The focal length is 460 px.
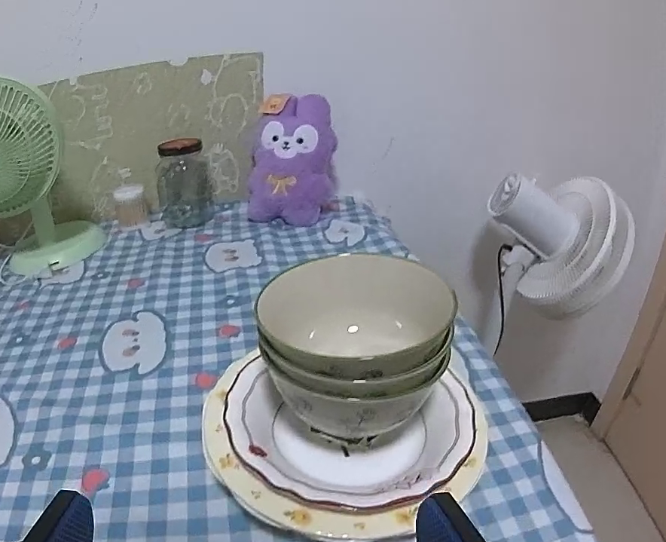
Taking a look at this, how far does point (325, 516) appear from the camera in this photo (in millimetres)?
240

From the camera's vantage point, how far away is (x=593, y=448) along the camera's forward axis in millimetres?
1254

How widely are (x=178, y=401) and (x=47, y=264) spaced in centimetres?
39.3

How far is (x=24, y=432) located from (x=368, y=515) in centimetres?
31.0

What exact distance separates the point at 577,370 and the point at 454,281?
605 mm

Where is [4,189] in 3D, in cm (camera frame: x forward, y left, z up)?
(51.0, 42.9, 13.5)

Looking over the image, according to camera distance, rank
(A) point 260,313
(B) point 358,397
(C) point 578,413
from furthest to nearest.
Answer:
(C) point 578,413
(A) point 260,313
(B) point 358,397

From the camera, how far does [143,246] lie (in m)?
0.673

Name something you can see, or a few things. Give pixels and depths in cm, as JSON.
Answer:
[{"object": "checked table", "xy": [77, 429], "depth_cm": 33.6}, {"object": "white floor fan", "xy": [566, 248], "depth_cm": 76.9}]

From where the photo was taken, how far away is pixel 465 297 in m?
1.049

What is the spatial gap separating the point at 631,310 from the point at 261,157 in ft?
3.680

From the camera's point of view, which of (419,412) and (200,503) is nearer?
(200,503)

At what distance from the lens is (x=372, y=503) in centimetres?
23.8

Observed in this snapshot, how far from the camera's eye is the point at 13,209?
0.547m

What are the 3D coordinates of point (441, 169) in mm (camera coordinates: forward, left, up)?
(893, -217, 206)

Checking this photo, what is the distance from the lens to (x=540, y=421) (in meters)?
1.353

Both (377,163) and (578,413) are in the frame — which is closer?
(377,163)

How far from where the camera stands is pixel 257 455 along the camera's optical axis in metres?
0.270
